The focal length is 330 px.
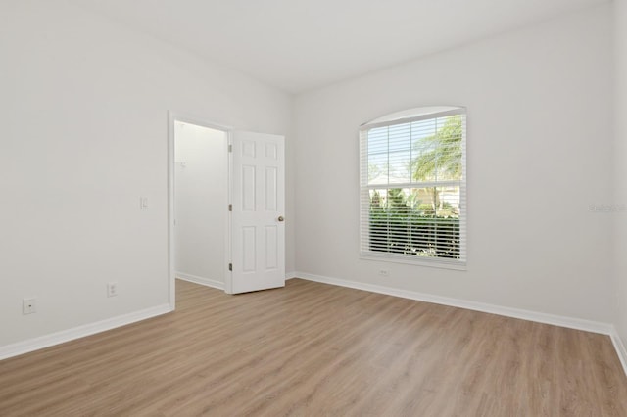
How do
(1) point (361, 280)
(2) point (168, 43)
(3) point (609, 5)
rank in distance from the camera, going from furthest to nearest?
(1) point (361, 280), (2) point (168, 43), (3) point (609, 5)

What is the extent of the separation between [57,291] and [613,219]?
4902 millimetres

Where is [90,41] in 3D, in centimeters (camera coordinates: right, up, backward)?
(-207, 155, -303)

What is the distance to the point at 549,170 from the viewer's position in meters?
3.23

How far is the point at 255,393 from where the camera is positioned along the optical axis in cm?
202

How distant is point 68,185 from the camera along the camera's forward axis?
289cm

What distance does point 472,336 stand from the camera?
291 cm

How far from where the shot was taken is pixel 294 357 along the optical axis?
2.51 m

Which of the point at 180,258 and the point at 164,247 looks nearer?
the point at 164,247

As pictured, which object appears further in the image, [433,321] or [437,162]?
[437,162]

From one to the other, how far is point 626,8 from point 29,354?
5203mm

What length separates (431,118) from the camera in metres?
3.95

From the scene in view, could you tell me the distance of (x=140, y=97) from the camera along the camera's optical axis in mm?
3404

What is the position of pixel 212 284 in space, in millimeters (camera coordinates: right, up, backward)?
(-1485, -1112, -4785)

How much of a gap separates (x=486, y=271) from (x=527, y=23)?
259 cm

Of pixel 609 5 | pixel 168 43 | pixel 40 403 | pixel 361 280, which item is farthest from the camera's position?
pixel 361 280

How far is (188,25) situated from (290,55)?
1.19 metres

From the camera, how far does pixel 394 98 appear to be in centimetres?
428

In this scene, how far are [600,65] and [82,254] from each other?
16.5 feet

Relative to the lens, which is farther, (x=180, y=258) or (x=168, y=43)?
(x=180, y=258)

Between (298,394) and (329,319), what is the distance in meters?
1.38

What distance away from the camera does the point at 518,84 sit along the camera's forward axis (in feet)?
11.1

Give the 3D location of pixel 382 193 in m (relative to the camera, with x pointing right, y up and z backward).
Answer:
(0.94, 0.21, -4.43)
